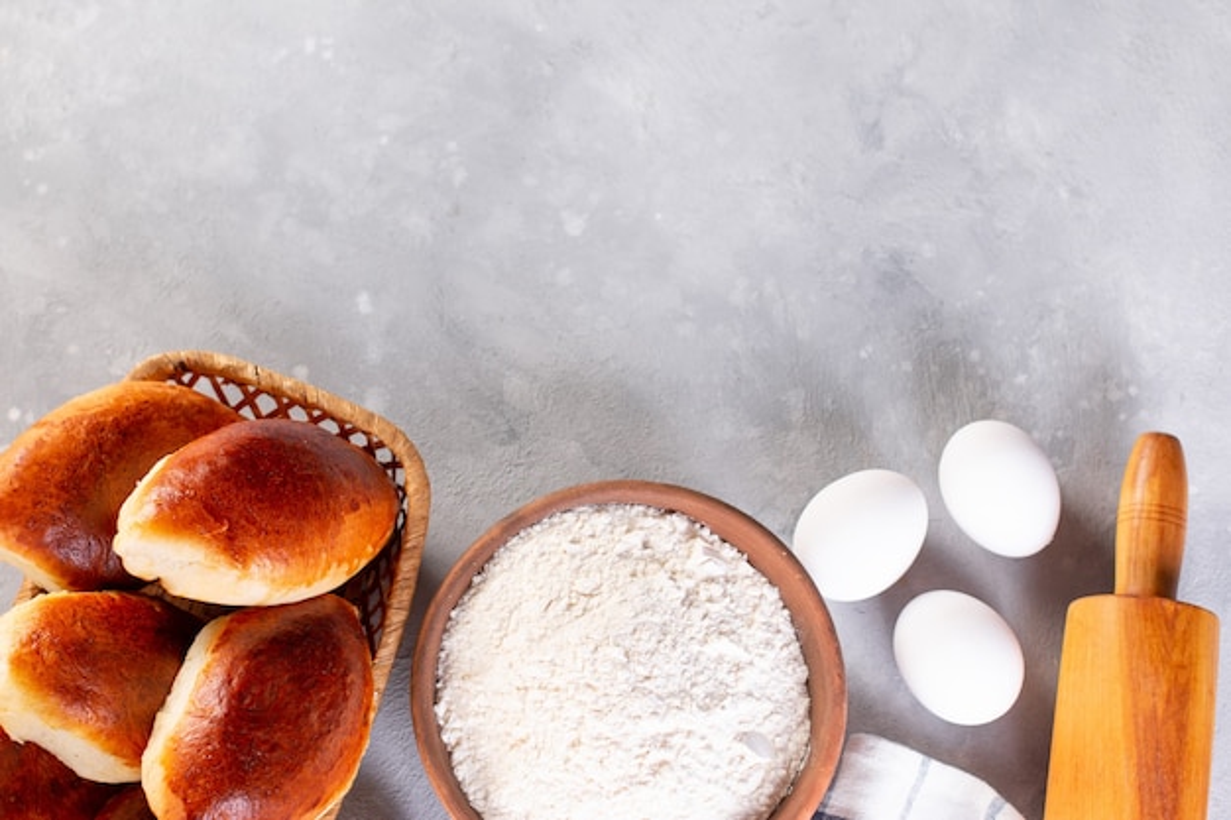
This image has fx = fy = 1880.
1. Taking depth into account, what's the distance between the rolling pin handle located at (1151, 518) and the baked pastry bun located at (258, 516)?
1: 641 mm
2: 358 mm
2
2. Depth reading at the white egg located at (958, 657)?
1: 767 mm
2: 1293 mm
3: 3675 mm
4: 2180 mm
1
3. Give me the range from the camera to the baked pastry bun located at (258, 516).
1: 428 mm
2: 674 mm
2
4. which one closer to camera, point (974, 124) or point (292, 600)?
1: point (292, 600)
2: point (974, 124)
1
